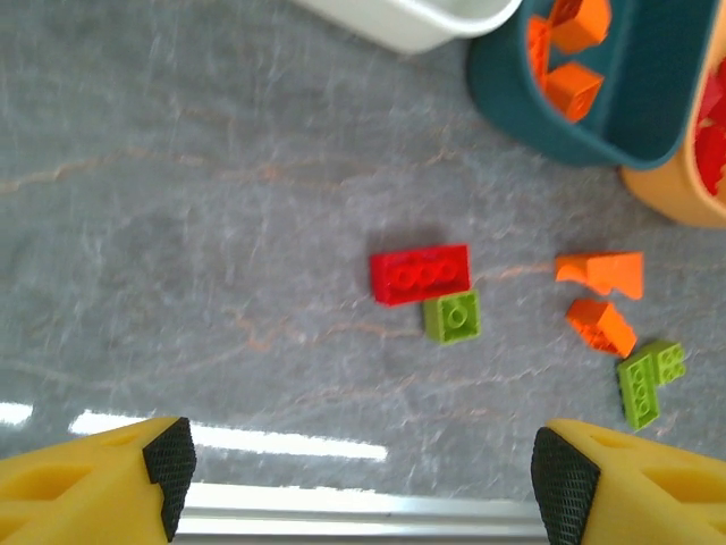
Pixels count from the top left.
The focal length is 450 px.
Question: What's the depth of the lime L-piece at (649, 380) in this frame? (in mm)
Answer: 404

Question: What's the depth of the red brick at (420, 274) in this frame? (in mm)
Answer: 285

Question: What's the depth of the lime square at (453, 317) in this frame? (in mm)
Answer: 303

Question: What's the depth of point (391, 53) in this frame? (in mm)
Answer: 288

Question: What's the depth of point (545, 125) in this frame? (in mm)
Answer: 272

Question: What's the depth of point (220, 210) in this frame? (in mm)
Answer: 251

